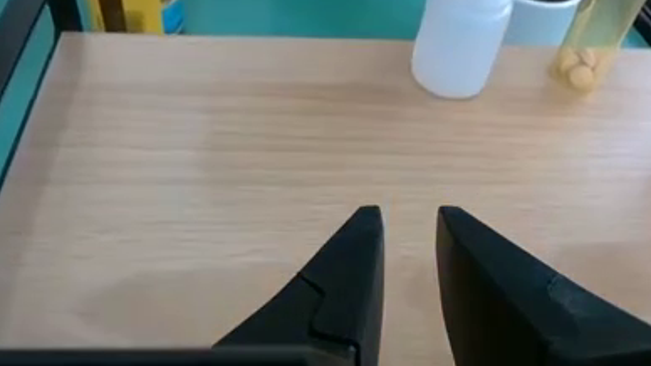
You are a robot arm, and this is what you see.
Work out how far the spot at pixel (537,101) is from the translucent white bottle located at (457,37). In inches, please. 2.1 in
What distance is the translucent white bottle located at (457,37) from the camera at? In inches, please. 7.9 in
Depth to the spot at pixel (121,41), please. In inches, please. 8.9 in
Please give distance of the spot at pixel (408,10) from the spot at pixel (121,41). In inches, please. 14.0 in
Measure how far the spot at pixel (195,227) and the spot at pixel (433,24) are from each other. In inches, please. 4.4 in
